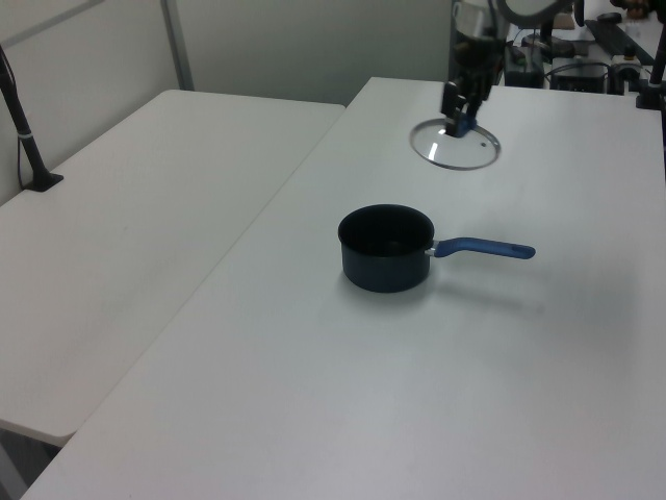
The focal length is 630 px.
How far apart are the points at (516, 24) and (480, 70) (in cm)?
14.4
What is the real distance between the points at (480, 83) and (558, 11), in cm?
23.7
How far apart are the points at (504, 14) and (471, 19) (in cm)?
10.2
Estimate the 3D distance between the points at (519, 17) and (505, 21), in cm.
12.2
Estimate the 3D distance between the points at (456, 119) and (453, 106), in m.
0.04
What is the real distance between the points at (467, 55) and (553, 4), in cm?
19.7
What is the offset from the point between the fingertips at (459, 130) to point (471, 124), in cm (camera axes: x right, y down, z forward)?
2.6, -1.4, 1.3
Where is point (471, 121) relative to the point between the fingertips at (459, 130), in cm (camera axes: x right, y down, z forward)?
2.5, -1.9, 1.0
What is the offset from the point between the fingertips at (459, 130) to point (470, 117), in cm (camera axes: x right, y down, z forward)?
2.3, -2.7, 0.8
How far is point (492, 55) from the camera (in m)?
1.05
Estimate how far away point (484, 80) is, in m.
1.11
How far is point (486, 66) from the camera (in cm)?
105.8
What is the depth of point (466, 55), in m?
1.05
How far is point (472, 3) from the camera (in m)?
1.00
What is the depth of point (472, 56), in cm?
105.0
